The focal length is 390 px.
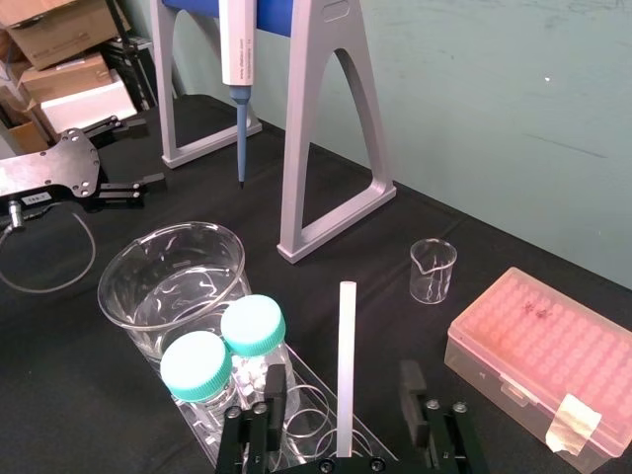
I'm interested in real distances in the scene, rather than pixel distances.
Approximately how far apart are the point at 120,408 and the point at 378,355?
0.21m

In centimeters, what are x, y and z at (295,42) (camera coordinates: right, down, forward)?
(-1.9, -15.4, 29.7)

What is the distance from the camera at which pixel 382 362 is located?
1.050 ft

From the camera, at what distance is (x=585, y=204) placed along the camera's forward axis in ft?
1.97

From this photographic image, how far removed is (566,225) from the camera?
0.64m

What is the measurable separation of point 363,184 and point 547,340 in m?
0.30

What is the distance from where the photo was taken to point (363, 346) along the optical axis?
333 millimetres

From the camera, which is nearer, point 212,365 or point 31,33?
point 212,365

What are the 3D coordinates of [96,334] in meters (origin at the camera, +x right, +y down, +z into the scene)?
(-0.212, 0.086, 0.366)

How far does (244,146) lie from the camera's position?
40.3 cm

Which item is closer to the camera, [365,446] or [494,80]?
[365,446]

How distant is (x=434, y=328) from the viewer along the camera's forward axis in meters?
0.34

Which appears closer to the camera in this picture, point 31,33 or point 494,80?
point 494,80

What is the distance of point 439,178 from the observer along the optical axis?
0.80m

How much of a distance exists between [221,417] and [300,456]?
8.8cm

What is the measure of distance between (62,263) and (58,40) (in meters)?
1.41

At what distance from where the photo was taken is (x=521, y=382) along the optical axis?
0.25 metres

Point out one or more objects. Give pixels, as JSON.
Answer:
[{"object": "stirring rod", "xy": [346, 326]}]
